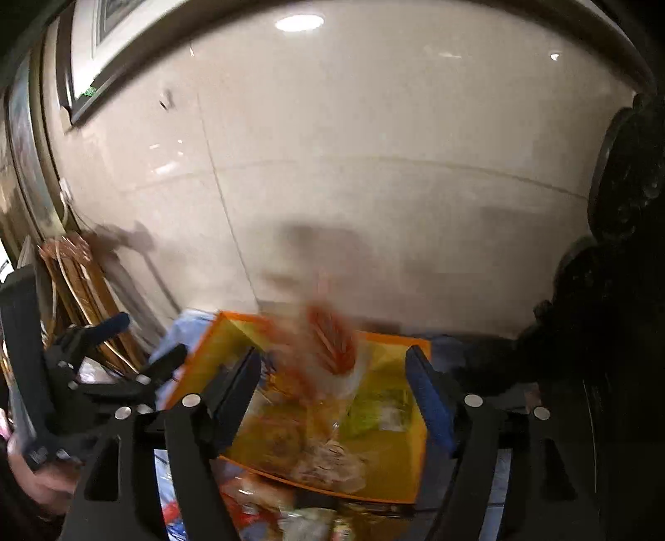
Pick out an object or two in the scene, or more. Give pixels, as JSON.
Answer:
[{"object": "red-striped packet", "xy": [333, 341]}]

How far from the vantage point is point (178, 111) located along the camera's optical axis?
256 millimetres

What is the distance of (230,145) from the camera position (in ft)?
0.939

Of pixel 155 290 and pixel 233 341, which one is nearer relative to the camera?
pixel 233 341

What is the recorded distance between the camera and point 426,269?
0.347m

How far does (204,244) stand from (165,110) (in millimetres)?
248

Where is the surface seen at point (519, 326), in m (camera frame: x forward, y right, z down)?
(0.365, 0.327, 0.076)

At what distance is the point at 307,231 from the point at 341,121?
0.517 ft

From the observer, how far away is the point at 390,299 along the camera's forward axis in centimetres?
39.8

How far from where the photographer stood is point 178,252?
450mm

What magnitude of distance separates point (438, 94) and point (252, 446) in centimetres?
51.3

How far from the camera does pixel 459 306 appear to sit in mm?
373

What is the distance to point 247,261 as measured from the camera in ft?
1.373

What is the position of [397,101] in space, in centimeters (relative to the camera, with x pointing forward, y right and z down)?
(21.6, 6.6, -19.1)

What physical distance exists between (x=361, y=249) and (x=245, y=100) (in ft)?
0.834

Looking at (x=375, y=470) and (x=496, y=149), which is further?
(x=375, y=470)

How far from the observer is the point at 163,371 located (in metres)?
0.134

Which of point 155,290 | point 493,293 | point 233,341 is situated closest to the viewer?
point 493,293
